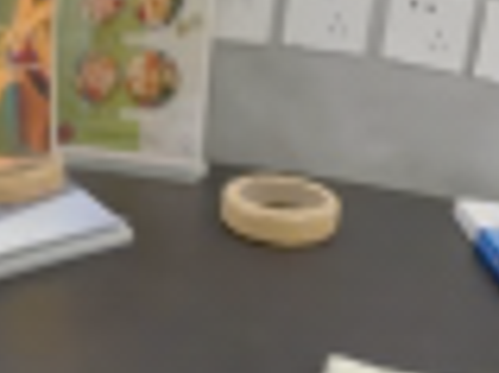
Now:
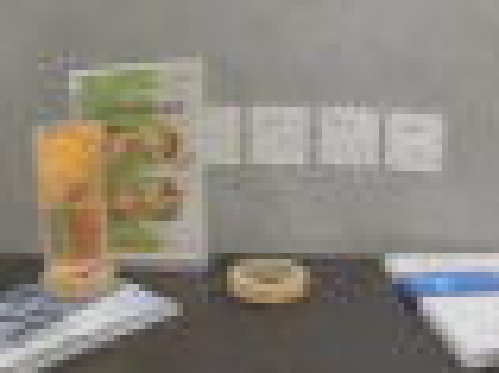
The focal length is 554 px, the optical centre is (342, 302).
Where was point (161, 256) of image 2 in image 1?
[140, 156]
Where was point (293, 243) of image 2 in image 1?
[328, 163]
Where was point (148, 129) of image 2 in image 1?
out of view
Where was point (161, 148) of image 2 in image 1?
[157, 6]
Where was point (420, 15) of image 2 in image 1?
out of view
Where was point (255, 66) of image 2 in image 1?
out of view
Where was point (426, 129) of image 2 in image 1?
out of view
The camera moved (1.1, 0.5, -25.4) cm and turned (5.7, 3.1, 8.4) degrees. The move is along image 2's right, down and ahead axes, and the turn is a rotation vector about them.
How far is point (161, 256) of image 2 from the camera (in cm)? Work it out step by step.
Same point in image 1: (140, 156)
Lens distortion: too large to triangulate
Estimated depth ≈ 80.7 cm
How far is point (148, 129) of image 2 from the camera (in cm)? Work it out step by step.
Same point in image 1: out of view, so can't triangulate
Estimated depth ≈ 73.1 cm
